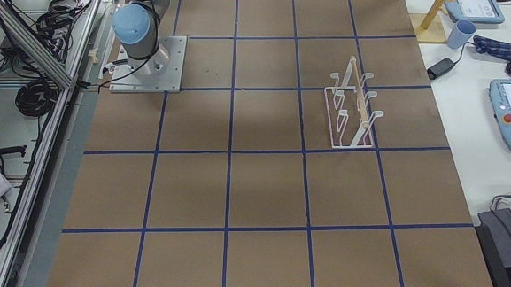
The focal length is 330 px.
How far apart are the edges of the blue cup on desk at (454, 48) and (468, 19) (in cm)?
12.1
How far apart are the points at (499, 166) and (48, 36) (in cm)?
243.5
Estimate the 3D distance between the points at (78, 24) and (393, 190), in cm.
219.9
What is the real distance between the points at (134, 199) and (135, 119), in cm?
27.8
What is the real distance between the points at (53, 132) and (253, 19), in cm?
133.6
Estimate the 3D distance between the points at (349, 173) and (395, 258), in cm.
26.0
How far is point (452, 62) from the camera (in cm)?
131.1
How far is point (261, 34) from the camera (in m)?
1.303
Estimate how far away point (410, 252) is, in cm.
91.0
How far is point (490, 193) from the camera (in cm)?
106.0
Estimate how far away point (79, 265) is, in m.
0.899
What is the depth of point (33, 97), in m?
1.987
